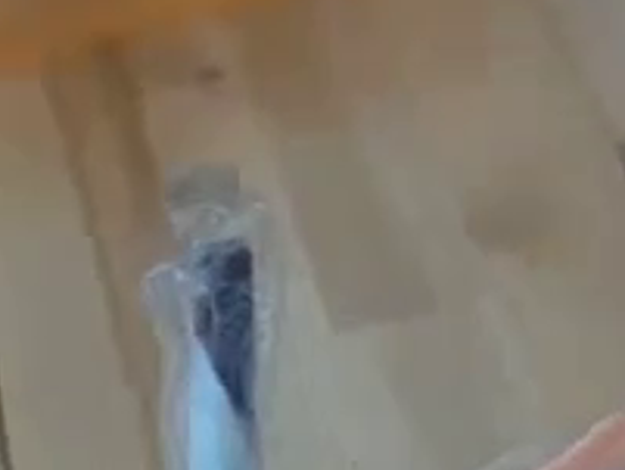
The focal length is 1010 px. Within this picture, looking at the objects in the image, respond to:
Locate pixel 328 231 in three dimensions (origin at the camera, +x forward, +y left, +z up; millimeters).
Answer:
(278, -3, 0)

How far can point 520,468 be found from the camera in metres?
0.242

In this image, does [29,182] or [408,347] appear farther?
[29,182]

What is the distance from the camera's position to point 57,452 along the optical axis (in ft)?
0.799

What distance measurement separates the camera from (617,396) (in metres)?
0.252

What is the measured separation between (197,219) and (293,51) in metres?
0.064

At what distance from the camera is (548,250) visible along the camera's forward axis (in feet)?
0.898

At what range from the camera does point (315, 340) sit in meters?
0.260

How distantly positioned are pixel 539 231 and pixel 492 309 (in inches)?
1.03

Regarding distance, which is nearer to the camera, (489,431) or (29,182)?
(489,431)

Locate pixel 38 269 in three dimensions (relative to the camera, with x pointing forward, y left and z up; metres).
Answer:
(0.272, 0.076, -0.009)

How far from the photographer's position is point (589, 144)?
0.292 m

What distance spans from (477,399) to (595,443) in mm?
28

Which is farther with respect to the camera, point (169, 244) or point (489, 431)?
point (169, 244)

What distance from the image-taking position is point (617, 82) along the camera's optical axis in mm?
302

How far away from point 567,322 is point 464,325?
2.5 centimetres

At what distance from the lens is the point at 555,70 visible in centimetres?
30.5

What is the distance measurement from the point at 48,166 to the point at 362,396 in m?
0.114

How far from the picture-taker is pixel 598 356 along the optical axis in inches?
10.14

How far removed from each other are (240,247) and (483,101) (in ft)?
0.267

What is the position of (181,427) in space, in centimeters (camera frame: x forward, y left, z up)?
(24.7, 3.3, -4.8)
